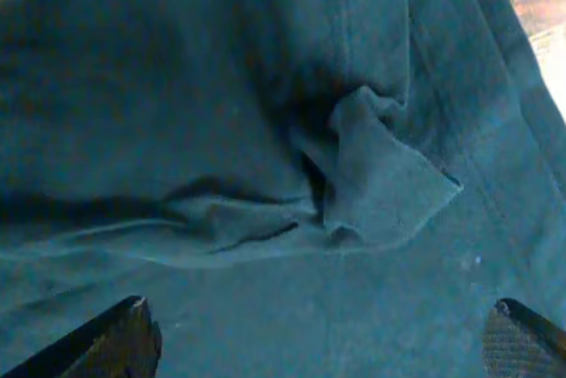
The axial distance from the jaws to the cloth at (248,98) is 10 centimetres.
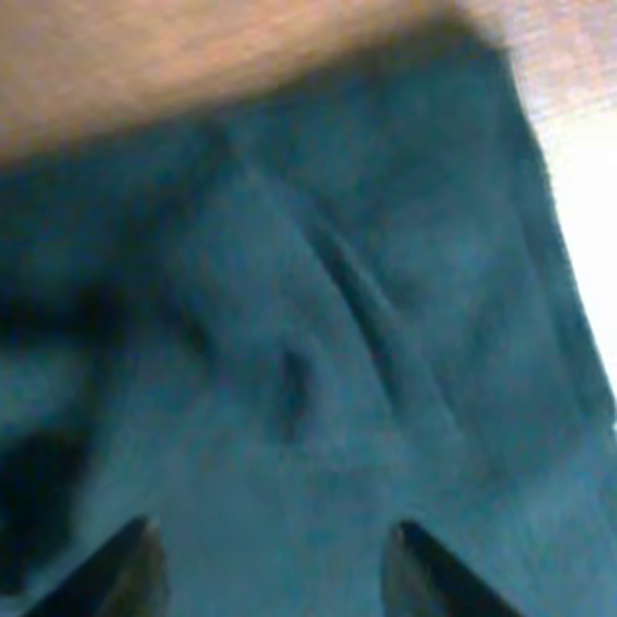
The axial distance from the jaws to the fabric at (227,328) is 6 centimetres.
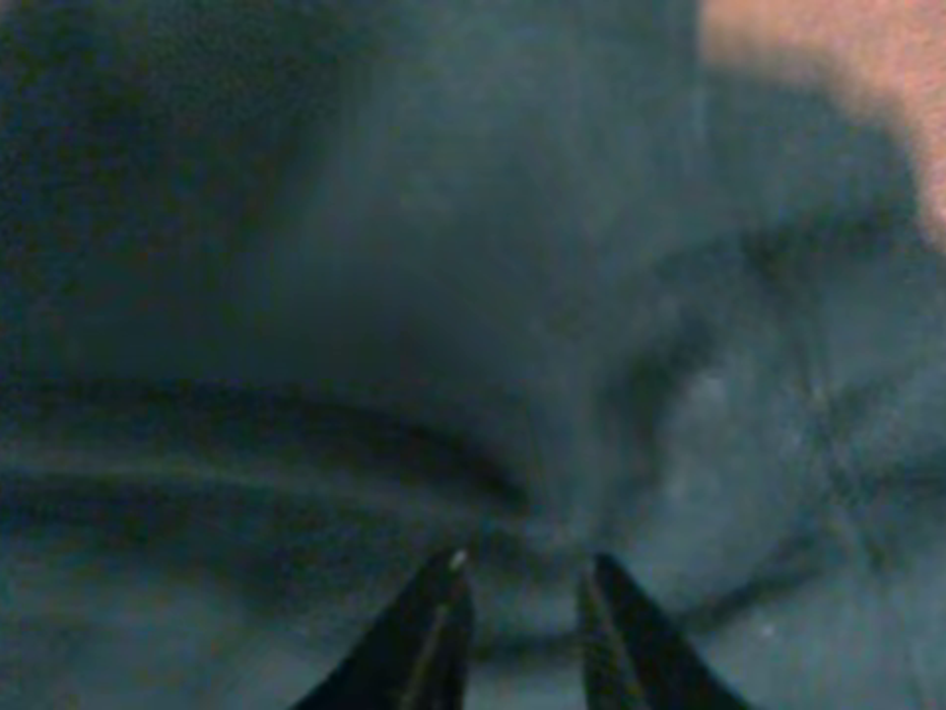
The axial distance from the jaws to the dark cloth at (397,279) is 6 centimetres.
